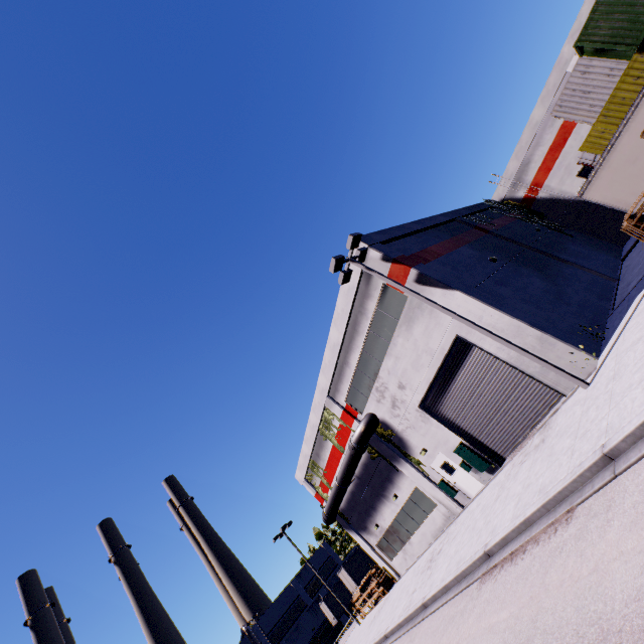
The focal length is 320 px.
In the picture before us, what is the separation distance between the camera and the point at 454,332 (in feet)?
47.4

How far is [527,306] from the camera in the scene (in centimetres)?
1391

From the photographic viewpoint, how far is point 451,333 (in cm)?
1457

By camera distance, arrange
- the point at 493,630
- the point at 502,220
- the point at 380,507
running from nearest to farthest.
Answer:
the point at 493,630
the point at 380,507
the point at 502,220

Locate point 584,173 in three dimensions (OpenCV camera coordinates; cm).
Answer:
(1746, -989, 2145)

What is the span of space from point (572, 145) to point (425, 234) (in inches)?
701

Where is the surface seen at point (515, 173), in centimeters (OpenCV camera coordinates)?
(1734, -1329, 2883)

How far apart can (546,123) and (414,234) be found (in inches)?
737

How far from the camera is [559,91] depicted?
25.3 meters

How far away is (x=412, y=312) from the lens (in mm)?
15562

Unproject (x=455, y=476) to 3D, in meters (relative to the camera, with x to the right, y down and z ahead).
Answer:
(7.17, 8.30, 17.31)

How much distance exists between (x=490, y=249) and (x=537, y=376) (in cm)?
950

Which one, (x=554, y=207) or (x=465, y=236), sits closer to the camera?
(x=465, y=236)

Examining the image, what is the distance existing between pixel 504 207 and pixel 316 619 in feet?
188

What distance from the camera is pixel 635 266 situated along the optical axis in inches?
650

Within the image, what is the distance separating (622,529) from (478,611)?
492cm

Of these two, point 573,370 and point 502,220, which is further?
point 502,220

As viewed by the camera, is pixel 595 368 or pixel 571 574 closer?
pixel 571 574

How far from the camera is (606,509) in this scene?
5617 millimetres

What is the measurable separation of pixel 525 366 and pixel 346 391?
10658 mm

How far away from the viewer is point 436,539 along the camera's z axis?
64.4ft

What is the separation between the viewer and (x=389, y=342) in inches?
679

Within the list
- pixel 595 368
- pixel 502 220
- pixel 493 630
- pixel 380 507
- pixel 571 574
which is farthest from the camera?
pixel 502 220
